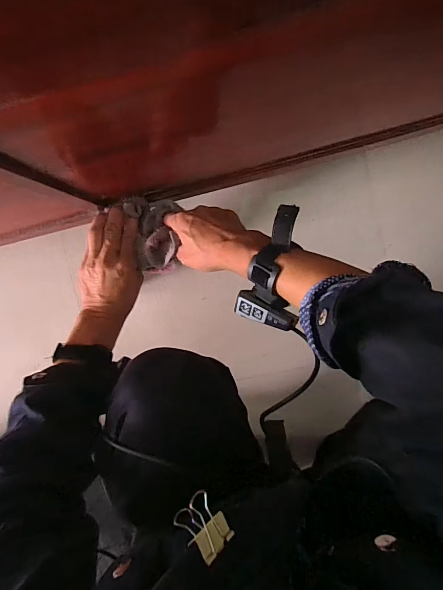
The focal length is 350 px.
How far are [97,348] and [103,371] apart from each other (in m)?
0.035

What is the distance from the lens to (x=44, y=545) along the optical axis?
333 millimetres

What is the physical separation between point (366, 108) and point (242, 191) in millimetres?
299

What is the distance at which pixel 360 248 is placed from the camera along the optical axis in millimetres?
627

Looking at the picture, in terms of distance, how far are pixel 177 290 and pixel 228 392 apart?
0.310 m

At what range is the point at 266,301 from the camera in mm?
383

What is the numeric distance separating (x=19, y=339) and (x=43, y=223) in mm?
512

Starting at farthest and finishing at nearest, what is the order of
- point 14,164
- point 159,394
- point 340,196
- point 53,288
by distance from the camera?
point 53,288
point 340,196
point 159,394
point 14,164

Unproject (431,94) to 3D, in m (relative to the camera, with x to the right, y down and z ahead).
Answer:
(0.369, -0.352, 0.620)

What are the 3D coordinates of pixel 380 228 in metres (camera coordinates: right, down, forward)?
(0.277, -0.116, 0.616)

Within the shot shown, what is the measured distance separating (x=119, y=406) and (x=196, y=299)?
35.1 cm

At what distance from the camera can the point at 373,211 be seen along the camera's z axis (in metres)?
0.617

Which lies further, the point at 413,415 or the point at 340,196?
the point at 340,196

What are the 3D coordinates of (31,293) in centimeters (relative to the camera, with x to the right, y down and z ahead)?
(-48.3, -0.3, 89.9)

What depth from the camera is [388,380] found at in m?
0.266

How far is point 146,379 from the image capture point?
37.7cm

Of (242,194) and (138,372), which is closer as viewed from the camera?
(138,372)

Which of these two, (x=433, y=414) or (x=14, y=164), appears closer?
(x=433, y=414)

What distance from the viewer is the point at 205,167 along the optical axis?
51.0cm

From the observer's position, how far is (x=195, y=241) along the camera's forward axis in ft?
1.369

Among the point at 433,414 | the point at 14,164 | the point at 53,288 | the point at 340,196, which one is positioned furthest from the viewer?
the point at 53,288

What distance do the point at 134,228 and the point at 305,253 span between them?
0.243m

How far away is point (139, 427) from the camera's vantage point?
0.363 m
